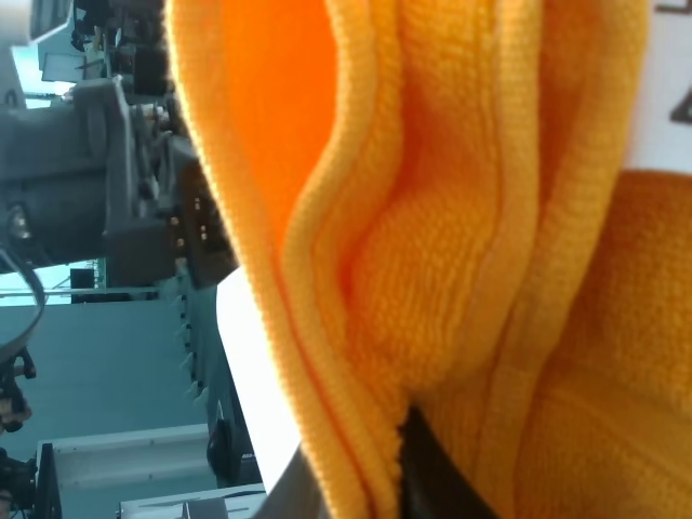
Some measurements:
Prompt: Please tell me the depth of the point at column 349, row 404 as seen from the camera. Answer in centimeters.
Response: around 9.4 centimeters

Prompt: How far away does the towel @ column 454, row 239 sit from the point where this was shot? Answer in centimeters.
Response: around 10.1 centimeters

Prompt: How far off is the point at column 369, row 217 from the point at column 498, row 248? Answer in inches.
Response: around 0.8 inches

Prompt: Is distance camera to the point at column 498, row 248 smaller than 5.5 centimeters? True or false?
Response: false

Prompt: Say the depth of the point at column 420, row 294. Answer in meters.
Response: around 0.101 meters

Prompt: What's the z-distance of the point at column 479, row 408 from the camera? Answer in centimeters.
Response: around 11.5 centimeters

